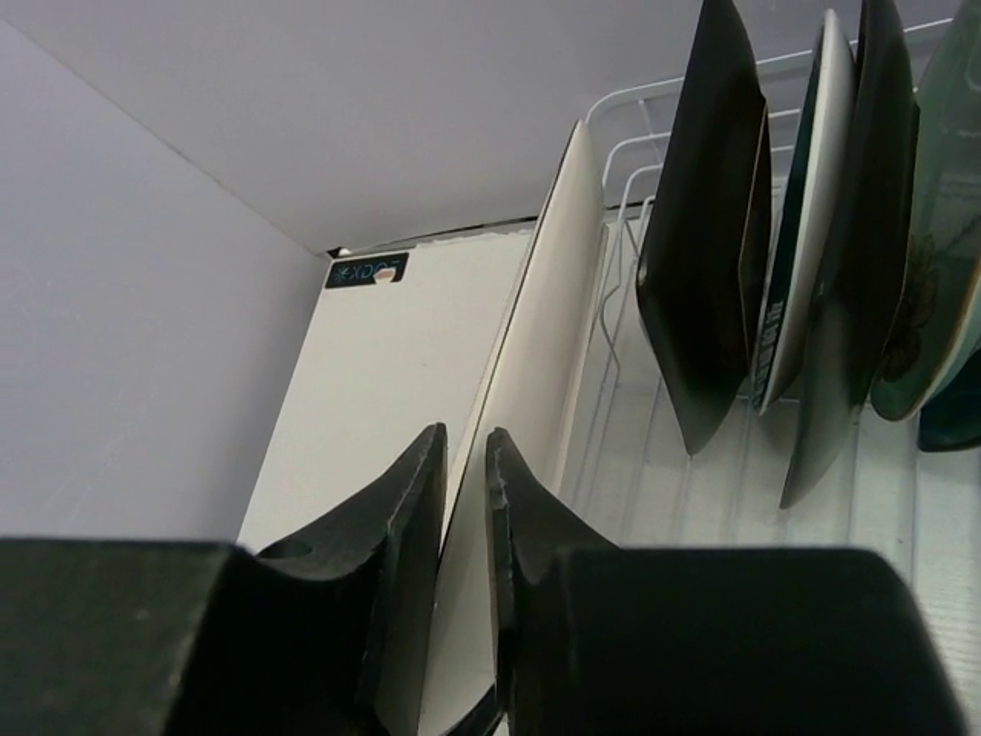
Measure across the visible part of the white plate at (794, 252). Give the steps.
Physical span ≈ 16.3 cm
Edge pixels: (763, 410), (842, 32)
Apparent span = sqrt((842 - 763)^2 + (410 - 32)^2) = 386 px
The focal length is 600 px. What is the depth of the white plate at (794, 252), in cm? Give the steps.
Distance = focal length * physical span / apparent span = 600 * 16.3 / 386 = 25.3 cm
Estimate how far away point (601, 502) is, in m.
0.410
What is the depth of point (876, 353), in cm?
24.3
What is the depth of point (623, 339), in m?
0.452
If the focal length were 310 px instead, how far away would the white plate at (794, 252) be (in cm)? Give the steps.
Distance = focal length * physical span / apparent span = 310 * 16.3 / 386 = 13.1 cm
